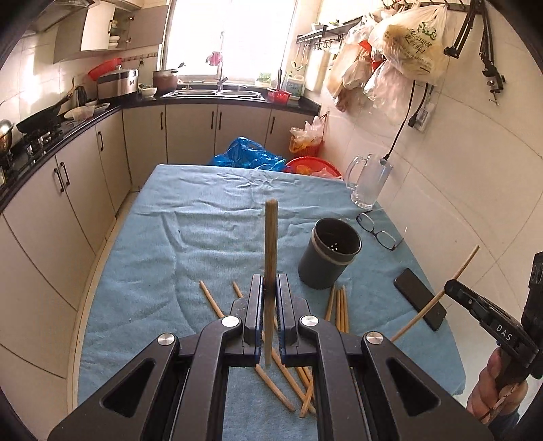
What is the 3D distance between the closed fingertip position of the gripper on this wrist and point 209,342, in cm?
7.1

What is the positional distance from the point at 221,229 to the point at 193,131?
1.192 meters

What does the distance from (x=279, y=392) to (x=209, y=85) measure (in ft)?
6.533

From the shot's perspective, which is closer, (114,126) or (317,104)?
(114,126)

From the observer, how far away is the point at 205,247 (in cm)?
36.7

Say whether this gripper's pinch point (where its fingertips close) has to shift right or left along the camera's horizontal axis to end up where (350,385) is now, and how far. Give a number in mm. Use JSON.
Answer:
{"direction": "right", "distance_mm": 22}

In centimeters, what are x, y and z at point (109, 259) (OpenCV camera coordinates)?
(-29.0, 5.9, 29.2)

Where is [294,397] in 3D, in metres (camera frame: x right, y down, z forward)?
(0.032, 0.225, 0.206)

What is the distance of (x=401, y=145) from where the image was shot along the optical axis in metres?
0.641

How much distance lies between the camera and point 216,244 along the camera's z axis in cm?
37.8

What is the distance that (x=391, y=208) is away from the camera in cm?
72.2

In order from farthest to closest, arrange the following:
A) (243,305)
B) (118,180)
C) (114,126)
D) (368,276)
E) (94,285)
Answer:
(118,180), (114,126), (94,285), (368,276), (243,305)

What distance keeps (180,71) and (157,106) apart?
669mm

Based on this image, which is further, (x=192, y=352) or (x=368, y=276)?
(x=368, y=276)

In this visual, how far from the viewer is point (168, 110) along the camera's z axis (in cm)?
114.4

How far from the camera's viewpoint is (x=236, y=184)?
53.8 cm

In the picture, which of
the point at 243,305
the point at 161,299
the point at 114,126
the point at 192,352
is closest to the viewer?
the point at 192,352

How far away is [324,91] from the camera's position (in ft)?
3.949

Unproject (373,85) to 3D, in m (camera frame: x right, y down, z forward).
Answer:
(0.377, -0.513, 0.565)

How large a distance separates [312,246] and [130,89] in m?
1.616

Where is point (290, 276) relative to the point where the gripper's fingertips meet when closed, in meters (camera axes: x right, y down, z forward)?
(0.036, 0.054, 0.230)

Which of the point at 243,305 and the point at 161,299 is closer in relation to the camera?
the point at 243,305

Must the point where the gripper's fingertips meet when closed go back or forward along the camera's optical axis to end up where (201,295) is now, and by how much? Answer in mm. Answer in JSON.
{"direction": "forward", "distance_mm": 165}

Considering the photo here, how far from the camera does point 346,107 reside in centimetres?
95.2

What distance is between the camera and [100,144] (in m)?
0.873

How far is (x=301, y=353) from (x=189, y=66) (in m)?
2.138

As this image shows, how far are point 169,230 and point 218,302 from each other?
7.10 inches
